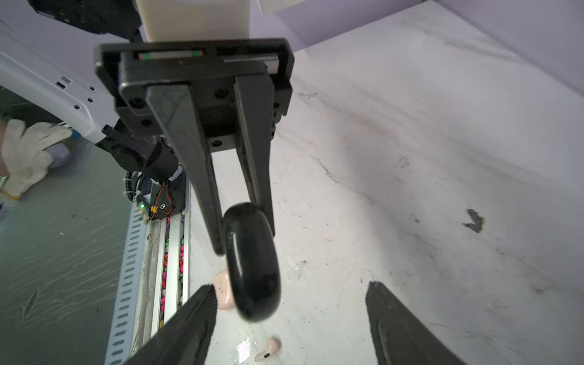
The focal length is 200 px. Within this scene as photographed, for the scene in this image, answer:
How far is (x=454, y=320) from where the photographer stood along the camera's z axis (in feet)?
0.80

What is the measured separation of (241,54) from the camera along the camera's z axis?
11.7cm

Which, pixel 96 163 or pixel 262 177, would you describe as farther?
pixel 96 163

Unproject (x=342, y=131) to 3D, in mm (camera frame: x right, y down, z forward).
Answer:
(107, -84, 409)

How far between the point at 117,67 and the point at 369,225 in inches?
12.60

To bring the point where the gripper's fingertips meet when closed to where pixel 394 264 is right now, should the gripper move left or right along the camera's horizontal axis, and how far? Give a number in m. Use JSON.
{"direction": "right", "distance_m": 0.147}

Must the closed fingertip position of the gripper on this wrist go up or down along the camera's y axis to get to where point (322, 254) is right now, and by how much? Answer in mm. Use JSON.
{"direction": "down", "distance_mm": 59}

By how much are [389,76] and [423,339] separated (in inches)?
19.80

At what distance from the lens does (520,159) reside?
1.032 feet

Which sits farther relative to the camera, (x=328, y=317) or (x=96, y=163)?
(x=96, y=163)

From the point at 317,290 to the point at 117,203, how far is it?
44.2 centimetres

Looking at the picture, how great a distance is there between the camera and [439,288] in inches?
10.22

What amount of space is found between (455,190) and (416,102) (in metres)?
0.18

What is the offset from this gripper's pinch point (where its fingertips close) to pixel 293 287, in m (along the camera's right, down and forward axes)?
(0.008, 0.098, 0.200)

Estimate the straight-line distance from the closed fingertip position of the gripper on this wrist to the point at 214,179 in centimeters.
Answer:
6.2

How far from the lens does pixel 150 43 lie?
0.10 meters

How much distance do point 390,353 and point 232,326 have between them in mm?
274

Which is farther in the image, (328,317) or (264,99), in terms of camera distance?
(328,317)

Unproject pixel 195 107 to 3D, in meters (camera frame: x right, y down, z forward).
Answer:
(-0.045, -0.031, 0.100)

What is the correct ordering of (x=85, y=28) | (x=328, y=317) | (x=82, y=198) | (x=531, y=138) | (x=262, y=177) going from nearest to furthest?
1. (x=262, y=177)
2. (x=85, y=28)
3. (x=328, y=317)
4. (x=531, y=138)
5. (x=82, y=198)

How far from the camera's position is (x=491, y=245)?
271 millimetres

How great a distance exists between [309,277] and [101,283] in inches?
14.33

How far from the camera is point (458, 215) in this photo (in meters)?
0.29

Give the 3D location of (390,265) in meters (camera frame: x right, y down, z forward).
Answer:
(0.141, 0.114, 0.282)

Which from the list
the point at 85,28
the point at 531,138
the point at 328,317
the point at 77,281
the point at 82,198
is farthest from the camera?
the point at 82,198

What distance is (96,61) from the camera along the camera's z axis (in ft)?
0.31

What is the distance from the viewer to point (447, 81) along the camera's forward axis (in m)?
0.41
